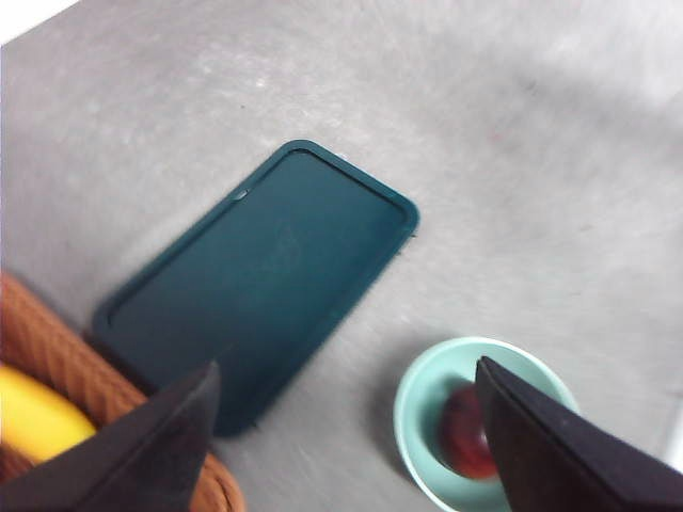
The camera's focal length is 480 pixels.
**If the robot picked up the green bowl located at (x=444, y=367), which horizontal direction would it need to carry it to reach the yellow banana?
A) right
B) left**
B

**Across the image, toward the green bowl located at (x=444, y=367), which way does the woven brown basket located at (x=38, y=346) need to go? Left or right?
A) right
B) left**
A

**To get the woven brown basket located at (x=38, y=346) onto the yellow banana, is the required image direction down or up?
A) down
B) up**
A

